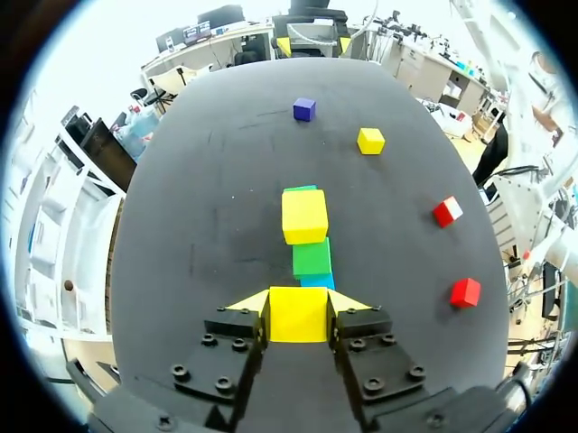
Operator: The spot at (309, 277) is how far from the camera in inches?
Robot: 5.9 inches
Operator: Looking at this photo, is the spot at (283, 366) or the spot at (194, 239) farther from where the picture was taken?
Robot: the spot at (194, 239)
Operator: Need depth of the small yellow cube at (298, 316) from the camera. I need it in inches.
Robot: 3.8 inches
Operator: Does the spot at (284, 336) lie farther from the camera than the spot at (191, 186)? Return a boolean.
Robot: false
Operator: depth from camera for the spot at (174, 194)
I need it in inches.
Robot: 9.8 inches
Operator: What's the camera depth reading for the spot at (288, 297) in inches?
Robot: 3.9 inches
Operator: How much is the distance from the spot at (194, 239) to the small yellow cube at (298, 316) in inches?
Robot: 7.2 inches
